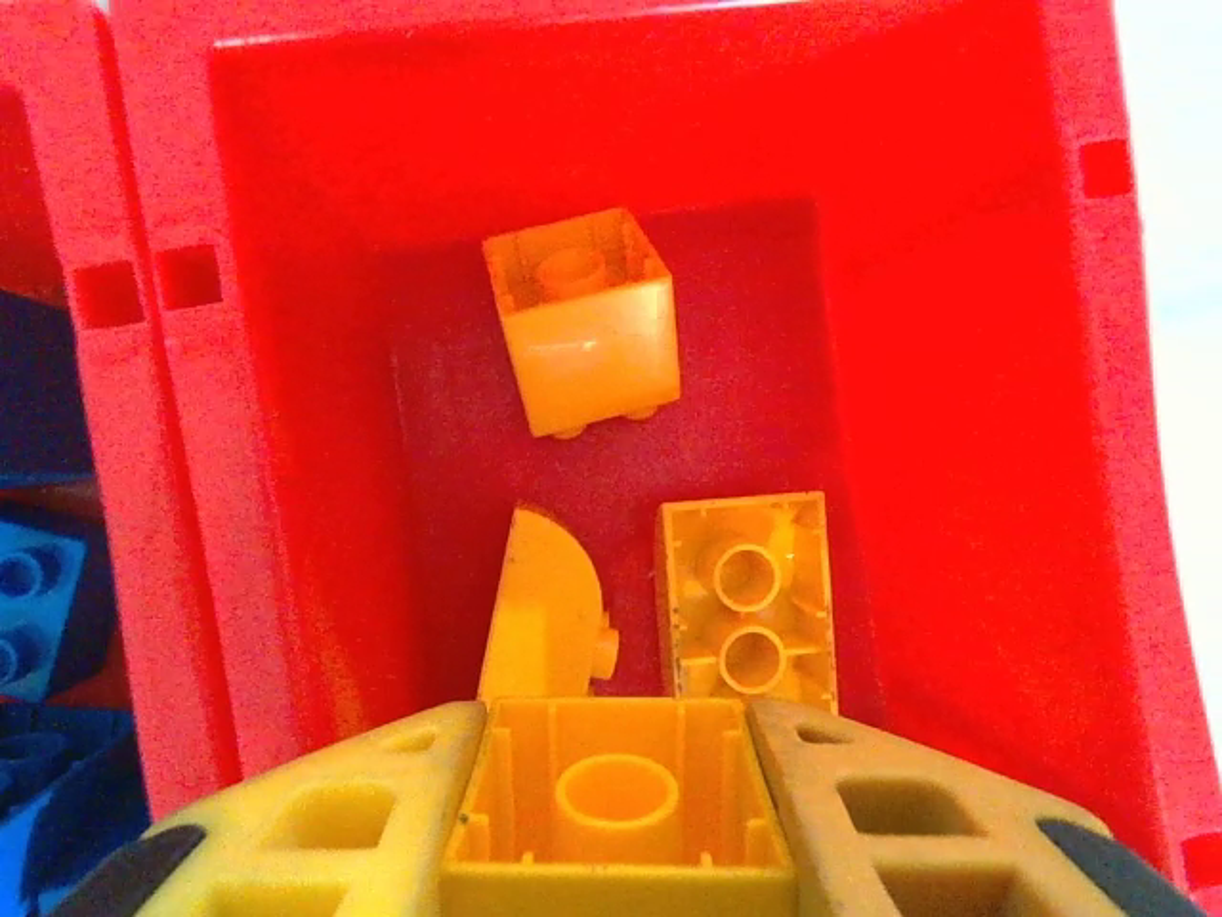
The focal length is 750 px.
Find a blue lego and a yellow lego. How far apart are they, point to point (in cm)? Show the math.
Blue lego: pixel (58, 593), depth: about 13.9 cm
Yellow lego: pixel (745, 581), depth: about 14.6 cm
Difference across the image: about 13.0 cm
Depth difference = 14.6 - 13.9 = 0.7 cm
Straight-line distance = sqrt(difference across the image^2 + depth difference^2) = sqrt(13.0^2 + 0.7^2) = 13.0 cm
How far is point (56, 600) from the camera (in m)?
0.14
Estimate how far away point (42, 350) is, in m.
0.14
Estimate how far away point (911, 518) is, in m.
0.15
